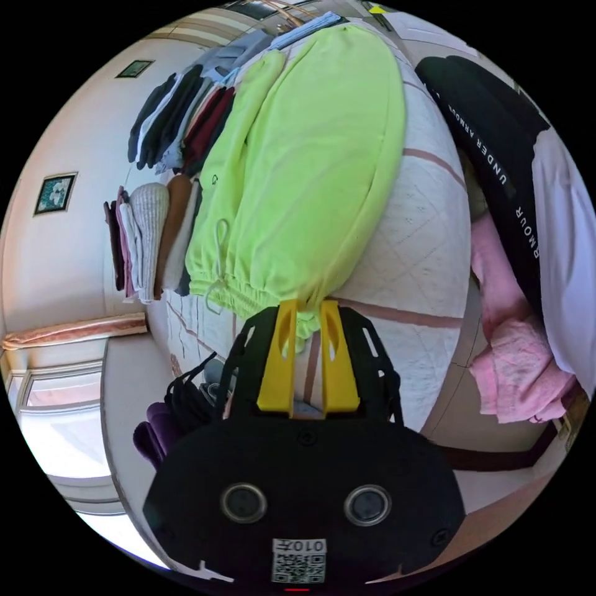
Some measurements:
The photo places the surface at [181, 389] at a depth of 11.1 in.
The photo places the surface at [435, 193] at a depth of 6.3 in.
The photo places the surface at [157, 407] at a depth of 10.1 in.
The photo places the surface at [188, 187] at a depth of 18.2 in.
The photo places the surface at [184, 416] at a depth of 9.1 in.
The photo places the surface at [404, 354] at a depth of 7.9 in.
